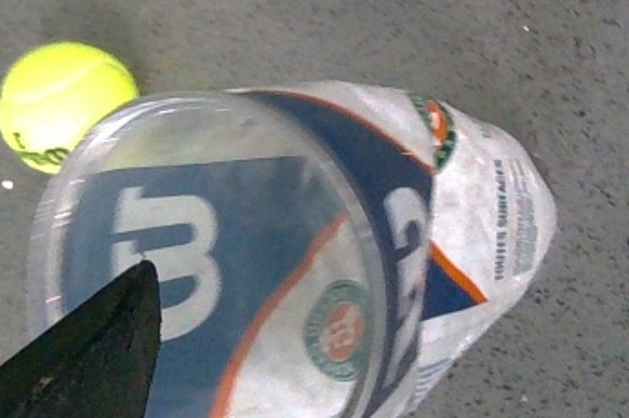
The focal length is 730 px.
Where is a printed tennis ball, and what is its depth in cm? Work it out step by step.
Location: (60, 86)
Opposite edges: (7, 144), (104, 51)
Apparent span = √((104 - 7)² + (144 - 51)²) = 134 px
Real span ≈ 6.6 cm
Distance from the camera = focal length · real span / apparent span = 730 · 6.6 / 134 = 36.0 cm
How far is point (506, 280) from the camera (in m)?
0.245
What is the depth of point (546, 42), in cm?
31.1
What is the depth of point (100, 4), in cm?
41.4
